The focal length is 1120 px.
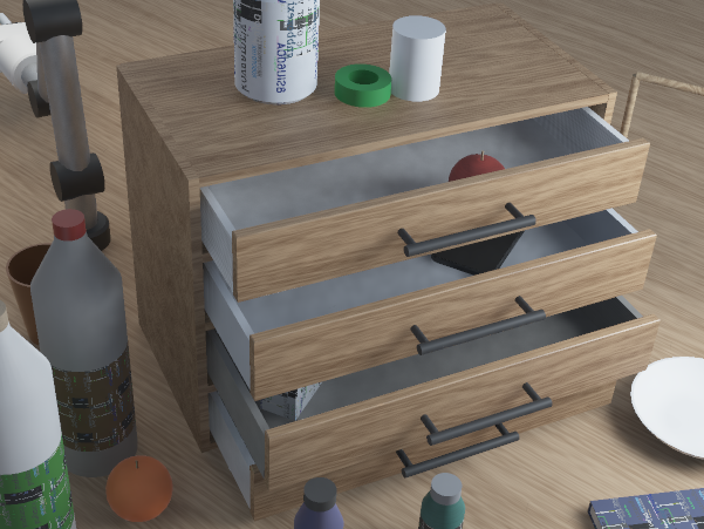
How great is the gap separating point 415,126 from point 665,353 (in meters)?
0.511

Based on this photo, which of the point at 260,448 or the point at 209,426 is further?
the point at 209,426

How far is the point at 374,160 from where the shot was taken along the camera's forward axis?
1228 mm

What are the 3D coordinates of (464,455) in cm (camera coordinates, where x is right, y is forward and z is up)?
(12.0, 119.1, -20.3)

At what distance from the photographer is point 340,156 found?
108.7cm

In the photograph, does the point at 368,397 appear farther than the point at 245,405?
Yes

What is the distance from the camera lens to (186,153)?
3.487 ft

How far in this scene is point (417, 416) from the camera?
43.68 inches

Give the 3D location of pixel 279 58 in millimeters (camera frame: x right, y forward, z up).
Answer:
(-72, 1105, 204)

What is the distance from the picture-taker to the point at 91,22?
2.075m

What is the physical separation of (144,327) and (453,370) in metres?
0.403

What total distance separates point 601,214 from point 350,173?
28.2cm

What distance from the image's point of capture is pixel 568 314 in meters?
1.309

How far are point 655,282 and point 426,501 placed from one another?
592mm

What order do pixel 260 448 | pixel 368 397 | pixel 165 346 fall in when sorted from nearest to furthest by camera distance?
pixel 260 448, pixel 368 397, pixel 165 346

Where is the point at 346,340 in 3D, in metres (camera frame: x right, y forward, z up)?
(-0.006, 1.055, -0.072)

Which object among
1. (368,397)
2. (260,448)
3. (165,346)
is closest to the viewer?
(260,448)

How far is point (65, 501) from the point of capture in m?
1.078

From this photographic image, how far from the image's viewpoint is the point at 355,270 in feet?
3.499

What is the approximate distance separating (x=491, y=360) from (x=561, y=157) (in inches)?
9.96

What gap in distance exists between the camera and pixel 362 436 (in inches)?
42.91

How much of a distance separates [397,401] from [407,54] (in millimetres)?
349
